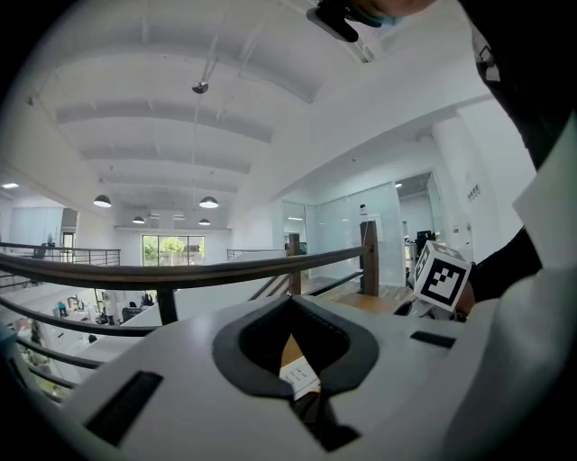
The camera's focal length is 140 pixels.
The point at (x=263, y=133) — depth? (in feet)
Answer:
The estimated depth of the point at (x=263, y=133) from the camera is 9.6 ft.
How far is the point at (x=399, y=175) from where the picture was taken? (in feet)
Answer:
The point at (x=399, y=175) sits 7.9 ft from the camera.
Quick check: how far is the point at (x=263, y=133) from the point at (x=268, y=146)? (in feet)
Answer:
The point at (x=268, y=146) lies at a distance from the point at (x=263, y=133) of about 1.1 ft.
